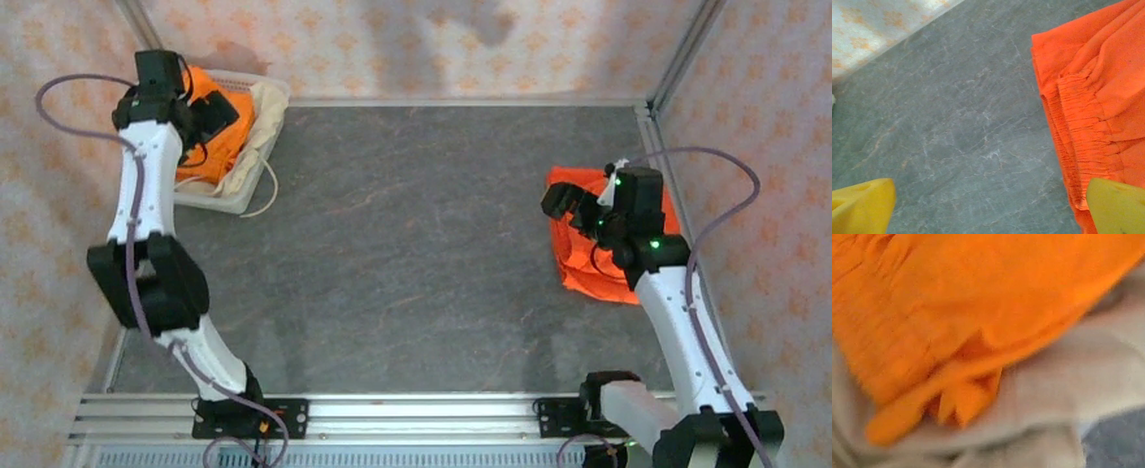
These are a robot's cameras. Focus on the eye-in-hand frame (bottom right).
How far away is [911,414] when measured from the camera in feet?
0.714

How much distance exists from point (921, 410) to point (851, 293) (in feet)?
0.243

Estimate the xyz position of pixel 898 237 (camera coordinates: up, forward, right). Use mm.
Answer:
(59, 232, -47)

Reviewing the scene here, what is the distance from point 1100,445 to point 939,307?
0.198 m

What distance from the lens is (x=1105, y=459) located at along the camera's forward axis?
348 millimetres

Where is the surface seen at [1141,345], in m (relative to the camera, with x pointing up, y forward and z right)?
(0.002, 0.212, 0.074)

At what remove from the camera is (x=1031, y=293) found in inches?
8.43

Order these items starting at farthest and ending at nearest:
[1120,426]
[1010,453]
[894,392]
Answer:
[1120,426] > [894,392] > [1010,453]

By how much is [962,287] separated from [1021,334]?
0.121ft

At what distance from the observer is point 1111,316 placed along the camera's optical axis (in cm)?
22.2

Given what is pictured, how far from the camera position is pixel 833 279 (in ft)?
0.799

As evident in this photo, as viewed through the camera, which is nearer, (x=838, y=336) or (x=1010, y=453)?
(x=1010, y=453)

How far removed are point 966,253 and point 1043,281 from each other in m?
0.040

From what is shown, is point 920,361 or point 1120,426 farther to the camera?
point 1120,426

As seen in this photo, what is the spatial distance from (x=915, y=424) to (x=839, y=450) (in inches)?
1.82

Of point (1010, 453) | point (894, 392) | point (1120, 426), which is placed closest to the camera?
point (1010, 453)

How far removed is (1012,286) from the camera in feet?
0.703

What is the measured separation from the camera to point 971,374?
0.700 feet

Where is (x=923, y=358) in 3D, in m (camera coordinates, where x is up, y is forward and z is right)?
(-0.003, 0.219, -0.031)

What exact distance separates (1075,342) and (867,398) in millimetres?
118

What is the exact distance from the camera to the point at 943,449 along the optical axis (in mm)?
211

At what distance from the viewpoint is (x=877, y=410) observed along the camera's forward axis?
0.753 feet
